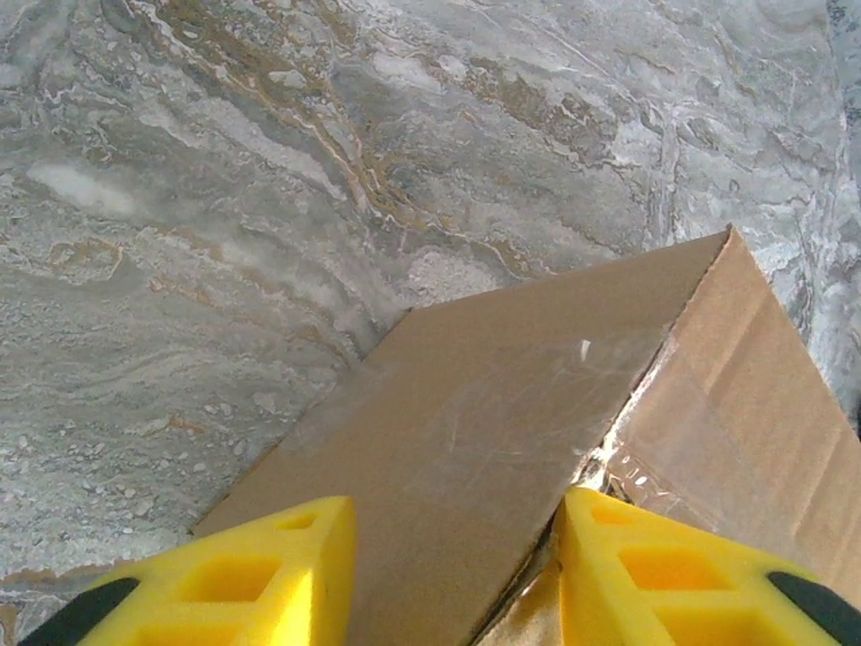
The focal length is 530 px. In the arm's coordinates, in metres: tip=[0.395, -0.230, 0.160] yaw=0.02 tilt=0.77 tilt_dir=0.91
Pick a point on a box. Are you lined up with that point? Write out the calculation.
Box: at (653, 377)
Where the gripper would land, going straight down: (358, 486)
Error right in the picture ≈ 0.039 m
Error up in the picture ≈ 0.025 m
Picture right, in the arm's axes = (cos(yaw), sin(yaw)) = (cos(0.02), sin(0.02)) = (1.000, 0.020)
Picture up, in the arm's axes = (-sin(yaw), cos(yaw)) = (-0.020, 1.000)
Move = error right * picture right + error up * picture up = 0.039 * (1.000, 0.020) + 0.025 * (-0.020, 1.000) = (0.038, 0.026) m
New position = tip + move = (0.395, -0.230) + (0.038, 0.026) = (0.433, -0.204) m
Length of the move = sqrt(0.038^2 + 0.026^2) = 0.046 m
Lined up (within 0.02 m)? 0.046 >= 0.02, so no
